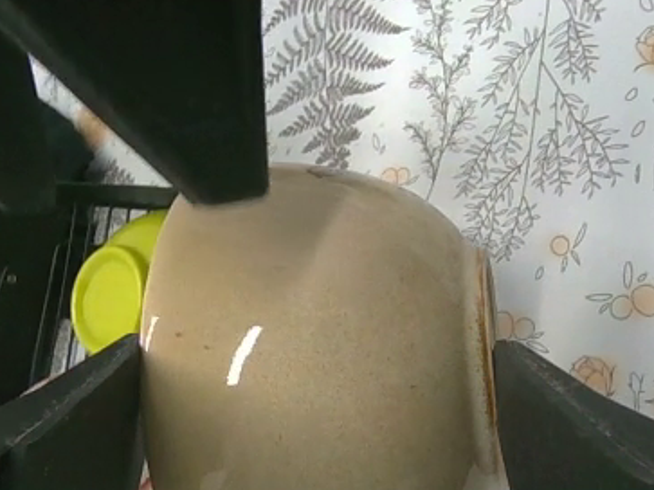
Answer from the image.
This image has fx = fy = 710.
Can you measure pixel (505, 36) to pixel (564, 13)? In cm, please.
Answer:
2.8 cm
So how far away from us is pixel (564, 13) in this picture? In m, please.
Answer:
0.317 m
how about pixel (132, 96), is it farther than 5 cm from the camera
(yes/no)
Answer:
yes
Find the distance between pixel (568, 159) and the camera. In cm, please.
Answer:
30.6 cm
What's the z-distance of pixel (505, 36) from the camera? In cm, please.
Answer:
33.2 cm
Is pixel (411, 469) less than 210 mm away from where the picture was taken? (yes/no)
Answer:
yes
